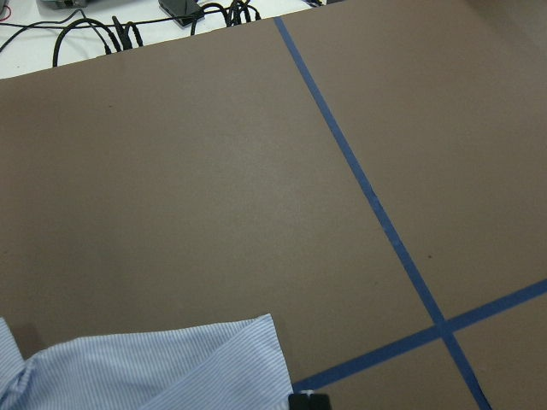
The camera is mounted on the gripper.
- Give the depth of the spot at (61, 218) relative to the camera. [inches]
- 14.1 inches
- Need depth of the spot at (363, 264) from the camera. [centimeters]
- 34.0 centimeters
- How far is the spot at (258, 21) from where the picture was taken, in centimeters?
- 48.7 centimeters
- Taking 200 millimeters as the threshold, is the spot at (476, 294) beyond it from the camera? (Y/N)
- Y
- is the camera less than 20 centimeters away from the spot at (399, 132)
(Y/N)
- N
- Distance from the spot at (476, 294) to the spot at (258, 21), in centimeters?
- 38.8 centimeters
